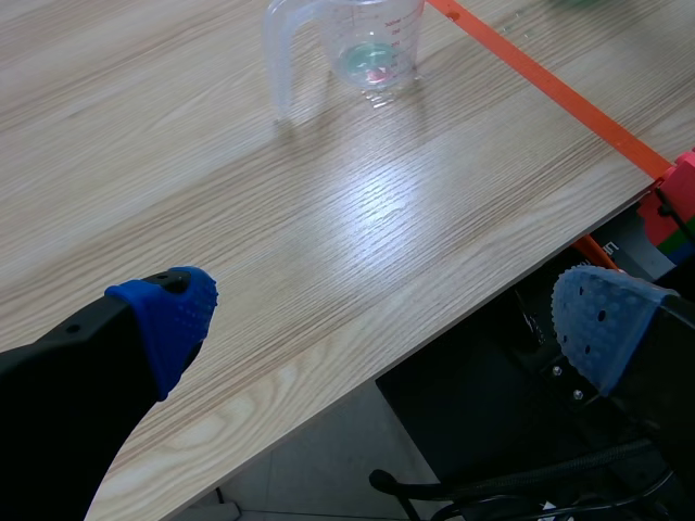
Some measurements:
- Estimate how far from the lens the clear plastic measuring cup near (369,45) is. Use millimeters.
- 312 millimetres
